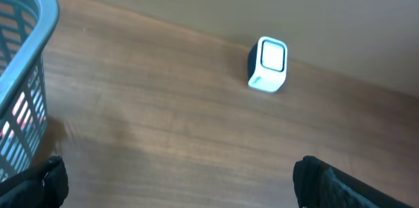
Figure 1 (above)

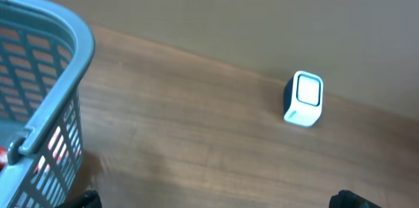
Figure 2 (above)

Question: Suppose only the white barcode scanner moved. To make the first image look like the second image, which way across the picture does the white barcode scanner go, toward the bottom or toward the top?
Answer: Toward the bottom.

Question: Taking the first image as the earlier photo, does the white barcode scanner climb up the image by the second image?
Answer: No.

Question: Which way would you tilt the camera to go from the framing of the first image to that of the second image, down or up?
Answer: Up.

